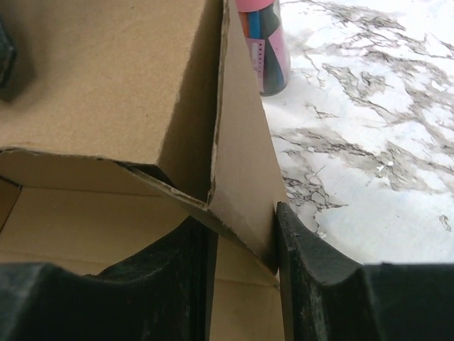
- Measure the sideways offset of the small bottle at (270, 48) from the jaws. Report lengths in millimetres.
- It's 16 mm right.
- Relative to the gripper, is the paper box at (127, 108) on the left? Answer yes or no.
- Yes.
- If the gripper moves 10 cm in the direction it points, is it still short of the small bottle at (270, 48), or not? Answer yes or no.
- Yes.
